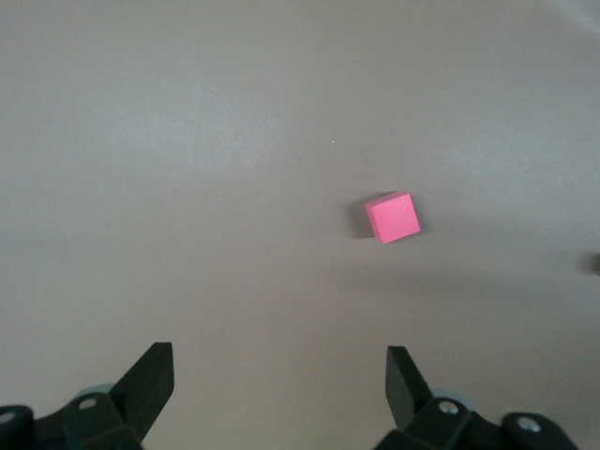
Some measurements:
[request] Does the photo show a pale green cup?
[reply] No
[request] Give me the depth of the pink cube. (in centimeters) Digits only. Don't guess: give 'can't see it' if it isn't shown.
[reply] 53.6
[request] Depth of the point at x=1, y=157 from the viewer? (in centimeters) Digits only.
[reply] 58.9
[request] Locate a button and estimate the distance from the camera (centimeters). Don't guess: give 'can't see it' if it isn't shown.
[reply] can't see it
